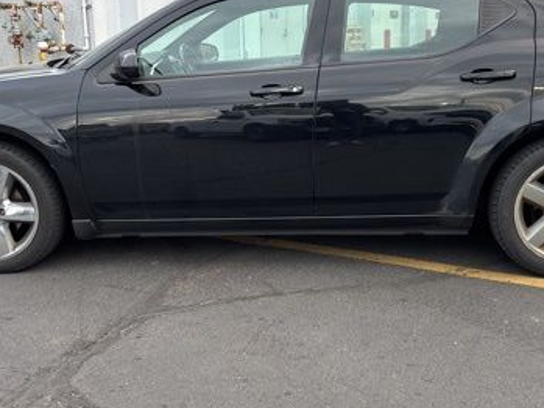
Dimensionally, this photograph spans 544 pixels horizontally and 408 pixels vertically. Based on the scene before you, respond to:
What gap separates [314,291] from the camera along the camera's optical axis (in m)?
4.02

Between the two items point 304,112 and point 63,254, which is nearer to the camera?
point 304,112

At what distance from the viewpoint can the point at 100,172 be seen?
4.14 m

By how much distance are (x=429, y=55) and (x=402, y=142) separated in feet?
1.62

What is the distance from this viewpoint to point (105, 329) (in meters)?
3.63

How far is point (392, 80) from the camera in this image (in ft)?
12.9

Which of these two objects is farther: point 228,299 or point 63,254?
point 63,254

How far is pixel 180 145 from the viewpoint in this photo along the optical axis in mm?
4064

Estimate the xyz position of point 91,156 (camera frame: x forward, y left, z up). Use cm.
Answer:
(412, 98, 26)

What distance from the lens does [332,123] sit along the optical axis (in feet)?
13.0

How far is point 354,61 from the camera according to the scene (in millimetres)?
4013

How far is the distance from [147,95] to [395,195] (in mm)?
1447

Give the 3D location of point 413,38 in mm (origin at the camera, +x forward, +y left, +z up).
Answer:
(4034, -767, 898)

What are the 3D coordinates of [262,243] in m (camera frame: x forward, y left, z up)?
(4.86, 0.06, -0.26)

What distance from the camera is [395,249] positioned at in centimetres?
468

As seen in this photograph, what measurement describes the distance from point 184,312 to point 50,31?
384 inches

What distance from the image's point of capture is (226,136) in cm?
403

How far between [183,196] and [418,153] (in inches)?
51.3

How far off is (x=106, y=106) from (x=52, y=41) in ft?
28.9

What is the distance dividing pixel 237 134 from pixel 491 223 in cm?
148
